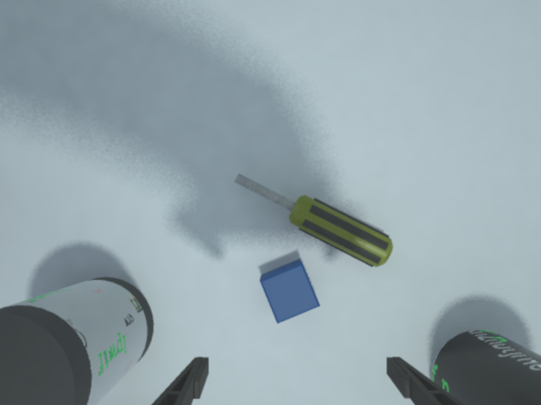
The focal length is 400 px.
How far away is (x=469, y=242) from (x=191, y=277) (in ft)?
0.657

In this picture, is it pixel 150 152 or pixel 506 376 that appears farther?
pixel 150 152

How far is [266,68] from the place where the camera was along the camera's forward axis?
296 mm

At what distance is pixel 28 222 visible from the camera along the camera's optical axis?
0.964 feet

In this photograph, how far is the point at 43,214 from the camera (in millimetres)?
294

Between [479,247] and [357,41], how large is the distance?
17.3 cm

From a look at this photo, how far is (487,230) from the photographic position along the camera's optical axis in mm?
288

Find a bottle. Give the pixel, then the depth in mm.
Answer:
(70, 345), 184 mm

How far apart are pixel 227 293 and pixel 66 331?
120 mm

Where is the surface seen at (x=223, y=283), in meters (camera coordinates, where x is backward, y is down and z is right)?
(-0.290, 0.058, -0.033)

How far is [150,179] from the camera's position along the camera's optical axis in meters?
0.294

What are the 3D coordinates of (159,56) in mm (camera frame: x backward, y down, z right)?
(-298, -108, -82)

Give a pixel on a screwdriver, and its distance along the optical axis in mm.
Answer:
[330, 225], 267 mm

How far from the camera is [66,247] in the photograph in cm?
29.3

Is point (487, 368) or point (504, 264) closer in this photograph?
point (487, 368)

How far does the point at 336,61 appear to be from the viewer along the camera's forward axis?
296 mm

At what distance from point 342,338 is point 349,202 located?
0.316 feet

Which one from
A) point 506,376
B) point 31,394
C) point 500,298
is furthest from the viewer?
point 500,298

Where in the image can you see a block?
(289,290)

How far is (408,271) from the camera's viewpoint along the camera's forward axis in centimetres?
28.8
